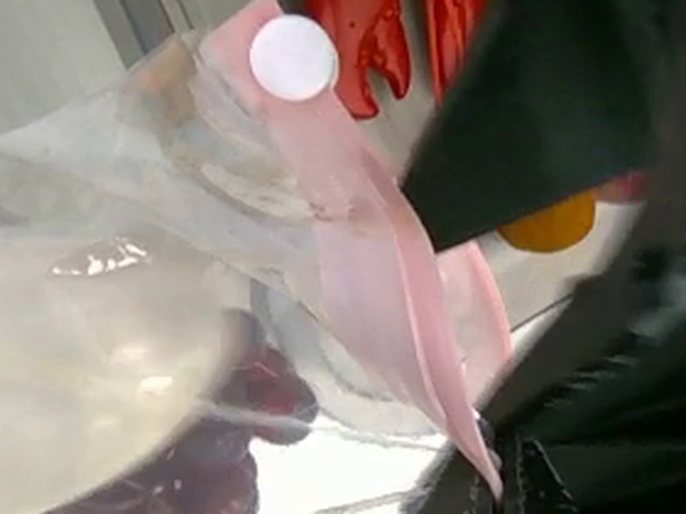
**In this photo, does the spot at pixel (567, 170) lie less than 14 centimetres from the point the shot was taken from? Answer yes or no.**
No.

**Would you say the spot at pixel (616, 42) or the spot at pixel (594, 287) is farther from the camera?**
The spot at pixel (616, 42).

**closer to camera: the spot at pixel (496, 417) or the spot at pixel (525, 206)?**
The spot at pixel (496, 417).

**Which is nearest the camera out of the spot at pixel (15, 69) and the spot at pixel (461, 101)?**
The spot at pixel (461, 101).

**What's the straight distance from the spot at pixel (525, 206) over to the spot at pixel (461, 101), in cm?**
~3.2 centimetres.

